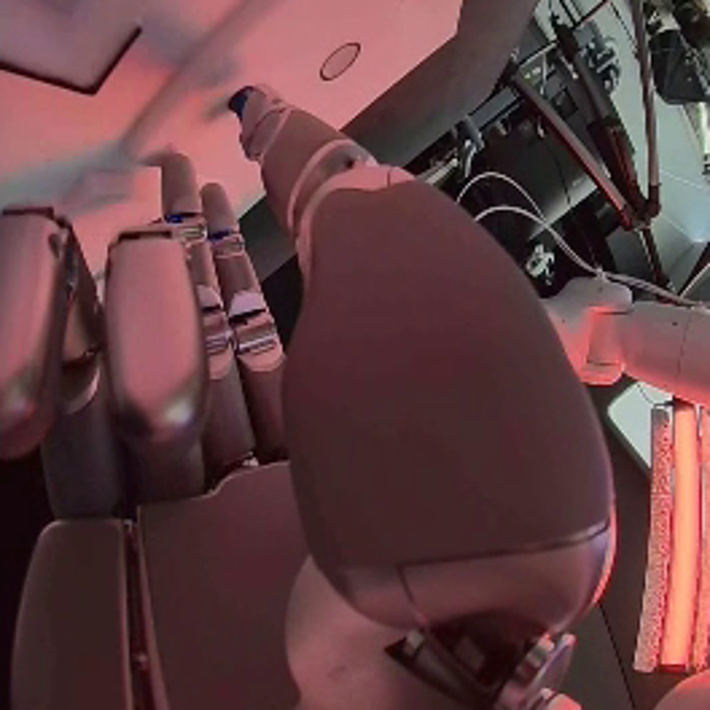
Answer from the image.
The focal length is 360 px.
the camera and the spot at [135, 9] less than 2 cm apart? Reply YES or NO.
NO
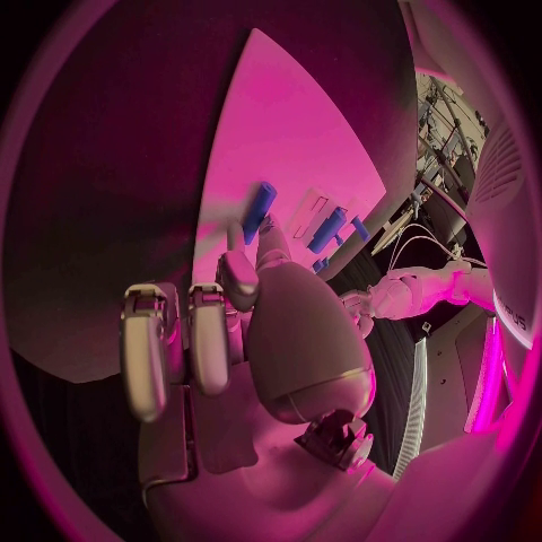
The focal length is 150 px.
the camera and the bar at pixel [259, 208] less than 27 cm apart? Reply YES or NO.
YES
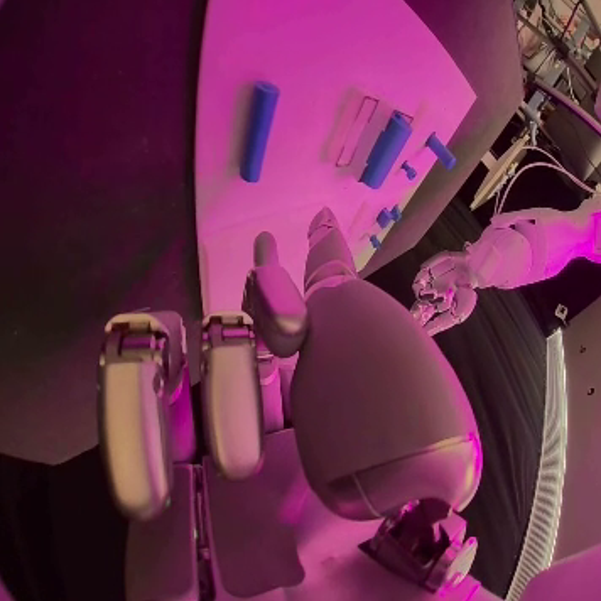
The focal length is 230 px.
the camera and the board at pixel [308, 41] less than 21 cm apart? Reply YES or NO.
YES
